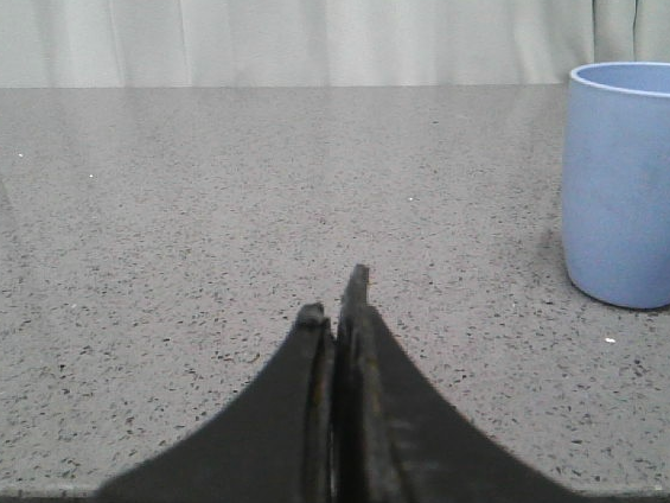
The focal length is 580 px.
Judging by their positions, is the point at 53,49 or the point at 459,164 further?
the point at 53,49

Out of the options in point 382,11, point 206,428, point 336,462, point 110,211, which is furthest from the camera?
point 382,11

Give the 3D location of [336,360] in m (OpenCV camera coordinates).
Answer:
(0.000, 0.021, 0.117)

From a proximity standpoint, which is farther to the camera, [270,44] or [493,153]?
[270,44]

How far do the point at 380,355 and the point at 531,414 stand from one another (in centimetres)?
14.8

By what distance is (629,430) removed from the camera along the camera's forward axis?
0.21m

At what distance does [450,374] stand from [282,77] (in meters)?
0.59

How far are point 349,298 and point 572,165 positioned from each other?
0.19 m

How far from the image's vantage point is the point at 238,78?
0.76 meters

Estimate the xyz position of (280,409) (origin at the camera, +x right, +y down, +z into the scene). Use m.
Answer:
(-0.007, 0.021, 0.078)

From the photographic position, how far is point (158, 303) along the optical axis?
296mm

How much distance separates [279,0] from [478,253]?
19.91 inches

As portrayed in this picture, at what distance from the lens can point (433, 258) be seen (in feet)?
1.08

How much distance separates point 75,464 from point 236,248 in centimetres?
16.2

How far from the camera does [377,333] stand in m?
0.10

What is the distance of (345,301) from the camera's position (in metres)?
0.13

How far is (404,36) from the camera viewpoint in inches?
28.67

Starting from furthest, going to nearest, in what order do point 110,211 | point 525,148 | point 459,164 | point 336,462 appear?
1. point 525,148
2. point 459,164
3. point 110,211
4. point 336,462

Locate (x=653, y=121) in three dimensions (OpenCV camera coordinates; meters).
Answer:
(0.127, -0.052, 0.228)

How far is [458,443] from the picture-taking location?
0.07m

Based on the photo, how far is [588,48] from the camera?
718mm

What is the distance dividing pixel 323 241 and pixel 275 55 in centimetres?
46.4

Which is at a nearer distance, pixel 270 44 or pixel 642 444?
pixel 642 444
